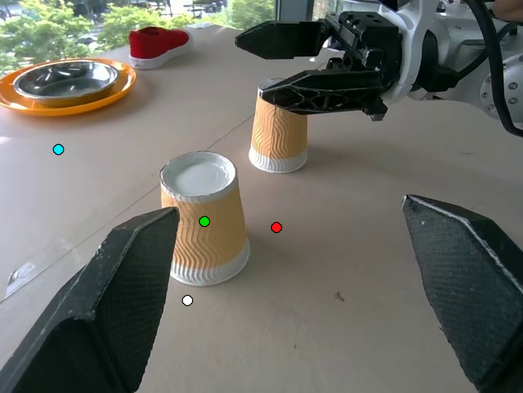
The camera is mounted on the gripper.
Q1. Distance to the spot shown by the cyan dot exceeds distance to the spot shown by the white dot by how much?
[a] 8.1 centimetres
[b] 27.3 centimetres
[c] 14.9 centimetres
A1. c

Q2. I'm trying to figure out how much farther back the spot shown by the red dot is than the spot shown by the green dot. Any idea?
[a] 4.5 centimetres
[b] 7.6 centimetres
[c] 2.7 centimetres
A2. b

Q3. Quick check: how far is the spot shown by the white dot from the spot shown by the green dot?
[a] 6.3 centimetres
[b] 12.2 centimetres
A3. a

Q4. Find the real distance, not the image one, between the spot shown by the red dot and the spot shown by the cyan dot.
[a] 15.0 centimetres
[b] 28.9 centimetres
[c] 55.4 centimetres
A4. b

